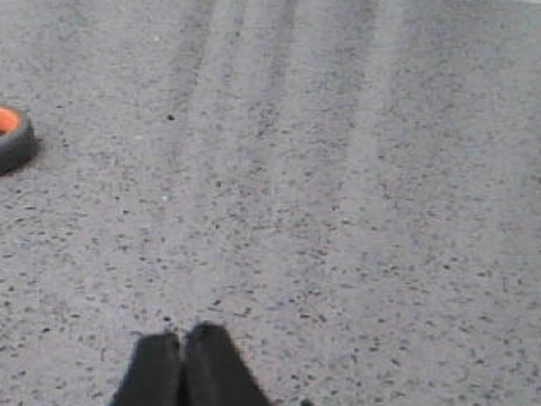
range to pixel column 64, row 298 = 24.6 centimeters
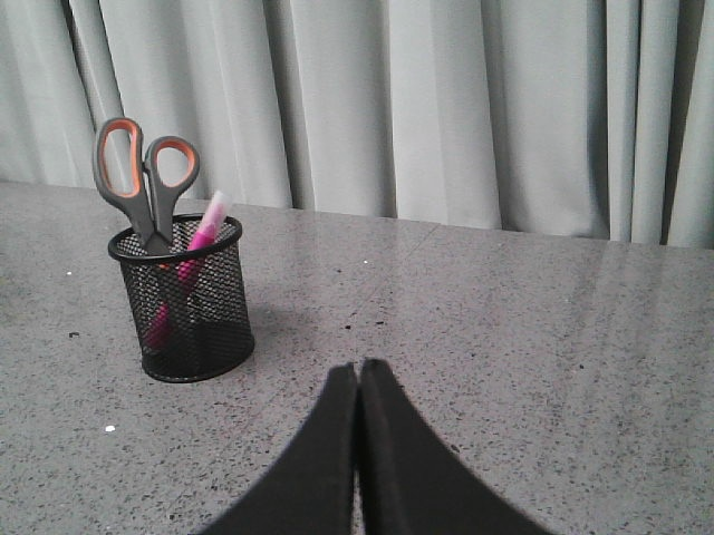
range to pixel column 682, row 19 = 52.4 centimeters
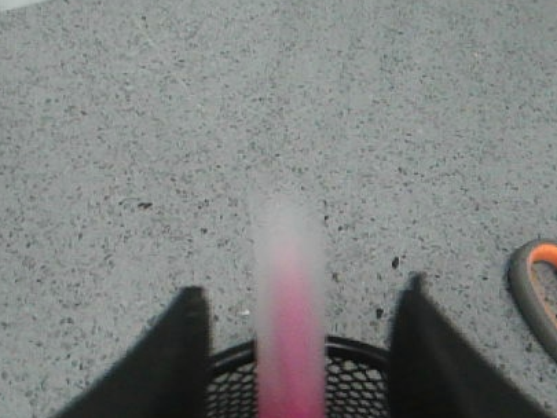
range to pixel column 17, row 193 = 30.3 centimeters
